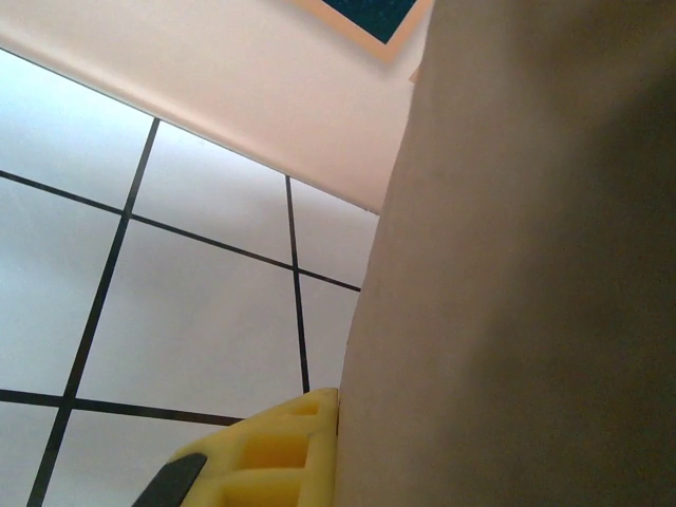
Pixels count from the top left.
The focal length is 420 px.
lens-to-spot at (220, 356) distance (cm) = 19.2
closer to camera (the cardboard panel @ (528, 275) vs the spot at (95, 34)) = cardboard panel @ (528, 275)
nearer item, the spot at (138, 476) vs the spot at (184, 300) = spot at (138, 476)
z offset the spot at (209, 132) from the spot at (517, 331) (cm) = 27.3
depth to the spot at (251, 59) (cm) = 29.5
the cardboard panel @ (528, 275)–the spot at (95, 34) distance (cm) = 32.1
